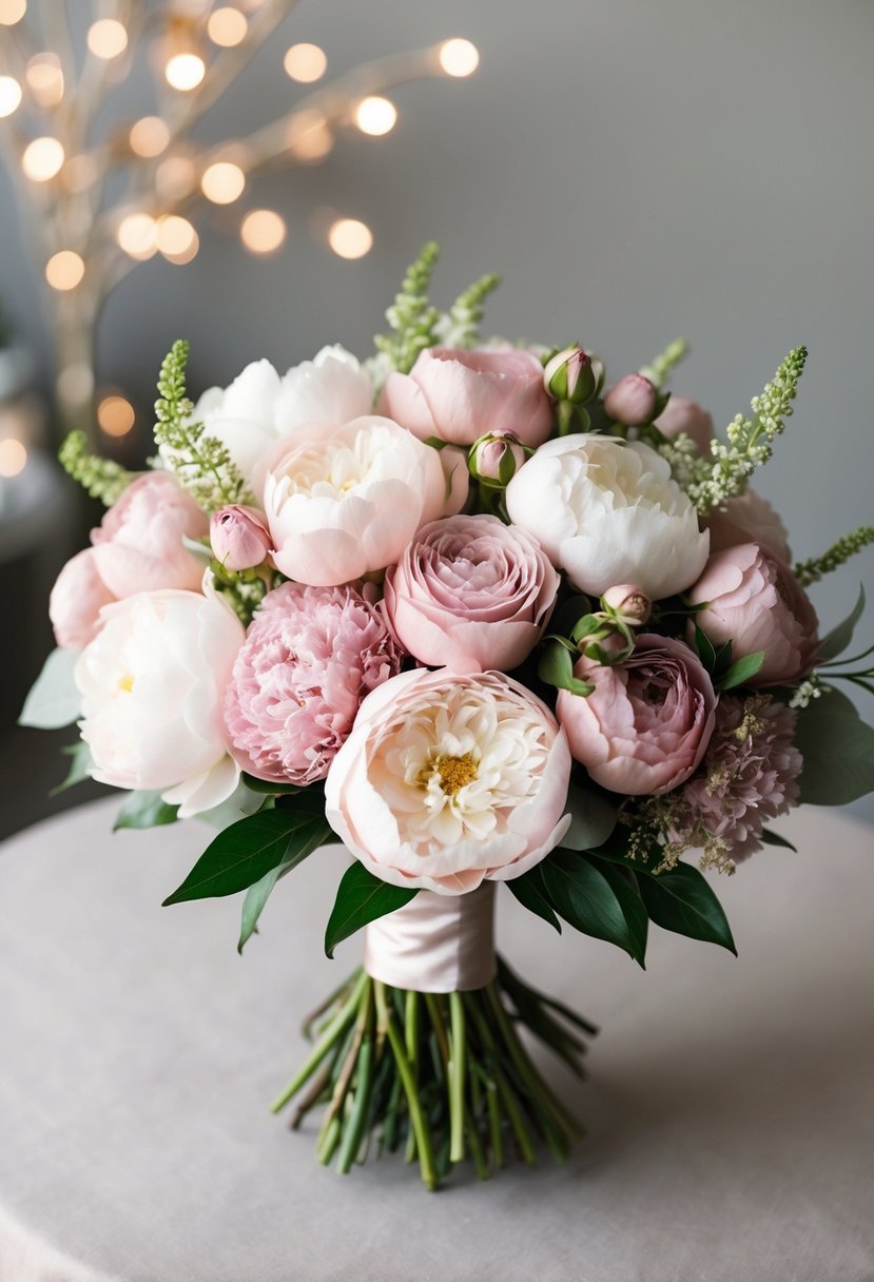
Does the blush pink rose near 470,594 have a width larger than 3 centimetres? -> Yes.
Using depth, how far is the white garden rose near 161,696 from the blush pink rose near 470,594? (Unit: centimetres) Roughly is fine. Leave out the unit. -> 13
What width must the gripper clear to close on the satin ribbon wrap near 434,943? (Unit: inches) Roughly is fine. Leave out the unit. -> 2
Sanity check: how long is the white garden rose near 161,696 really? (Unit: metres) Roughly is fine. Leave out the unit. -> 0.09
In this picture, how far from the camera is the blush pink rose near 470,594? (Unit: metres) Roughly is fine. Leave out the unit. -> 0.69
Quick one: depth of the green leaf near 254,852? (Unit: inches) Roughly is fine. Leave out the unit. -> 29
